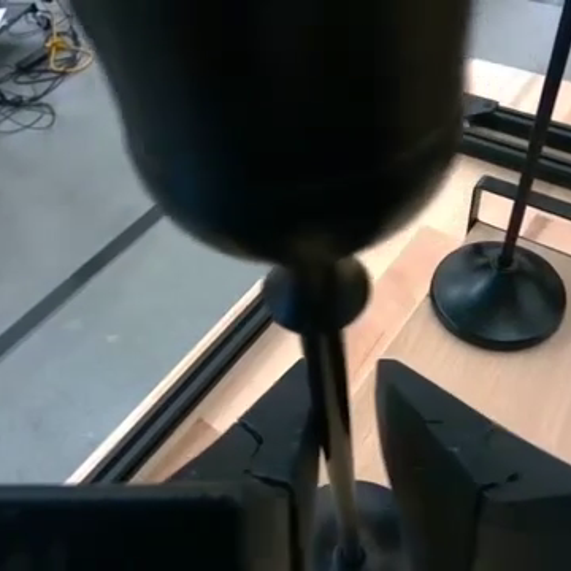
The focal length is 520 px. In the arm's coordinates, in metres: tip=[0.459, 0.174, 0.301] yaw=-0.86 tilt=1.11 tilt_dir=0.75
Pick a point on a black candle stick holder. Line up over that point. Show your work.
Black candle stick holder: pixel (327, 365)
Spot straight below the gripper: (357, 547)
Error right in the image ≈ -0.004 m
Error up in the image ≈ -0.015 m, ignoring height (the point only appears above the landing spot because of the viewpoint)
Image right, in the arm's axes = (cos(yaw), sin(yaw)) = (cos(-0.86), sin(-0.86)) = (0.652, -0.758)
Image up, in the arm's axes = (-sin(yaw), cos(yaw)) = (0.758, 0.652)
Move = error right × image right + error up × image up = -0.004 × (0.652, -0.758) + (-0.015) × (0.758, 0.652) = (-0.014, -0.007) m
New position = tip + move = (0.459, 0.174) + (-0.014, -0.007) = (0.445, 0.167) m
Length of the move = √((-0.014)² + (-0.007)²) = 0.016 m
Lined up already (within 0.02 m)? 0.016 < 0.02, so yes
